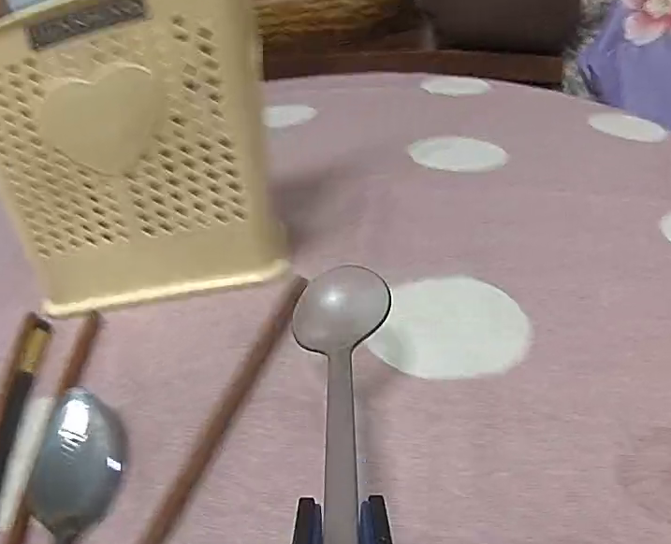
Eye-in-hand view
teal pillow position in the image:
not in view
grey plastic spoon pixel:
<343, 346>
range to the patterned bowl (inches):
not in the image
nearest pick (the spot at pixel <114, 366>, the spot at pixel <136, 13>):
spot at pixel <136, 13>
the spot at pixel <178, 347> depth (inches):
10
